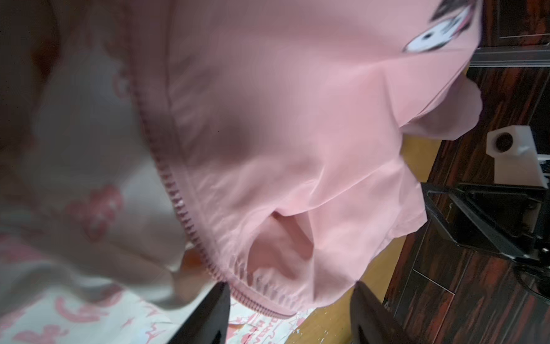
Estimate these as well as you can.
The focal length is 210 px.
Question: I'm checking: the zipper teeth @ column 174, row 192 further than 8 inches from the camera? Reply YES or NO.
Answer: NO

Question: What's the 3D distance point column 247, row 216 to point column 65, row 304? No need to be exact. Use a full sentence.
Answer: The segment joining point column 247, row 216 and point column 65, row 304 has a length of 3 inches.

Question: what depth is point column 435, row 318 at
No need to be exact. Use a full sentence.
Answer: Point column 435, row 318 lies at roughly 22 inches from the camera.

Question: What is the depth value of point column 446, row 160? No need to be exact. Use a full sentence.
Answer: The range from the camera to point column 446, row 160 is 22 inches.

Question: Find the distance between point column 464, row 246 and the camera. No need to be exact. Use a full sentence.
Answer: Point column 464, row 246 lies at roughly 9 inches from the camera.

